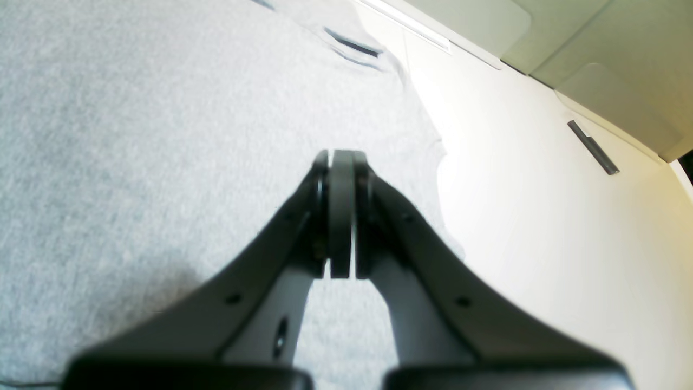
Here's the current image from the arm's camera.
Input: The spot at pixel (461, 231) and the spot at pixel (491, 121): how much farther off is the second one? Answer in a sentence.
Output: The depth gap between the spot at pixel (461, 231) and the farther spot at pixel (491, 121) is 18.7 cm.
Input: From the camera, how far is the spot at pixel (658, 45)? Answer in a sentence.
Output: Looking through the camera, the spot at pixel (658, 45) is about 63.3 cm away.
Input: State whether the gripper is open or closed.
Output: The gripper is closed.
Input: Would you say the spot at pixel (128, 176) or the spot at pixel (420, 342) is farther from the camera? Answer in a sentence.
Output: Comparing how far the spot at pixel (128, 176) and the spot at pixel (420, 342) are from the camera, the farther is the spot at pixel (128, 176).
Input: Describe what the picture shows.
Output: A black gripper points toward a grey piece of fabric spread out on a white surface, with a small dark object lying on the surface to the right.
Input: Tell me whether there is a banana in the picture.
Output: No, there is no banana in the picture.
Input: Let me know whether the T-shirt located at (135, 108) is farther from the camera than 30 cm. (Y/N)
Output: N.
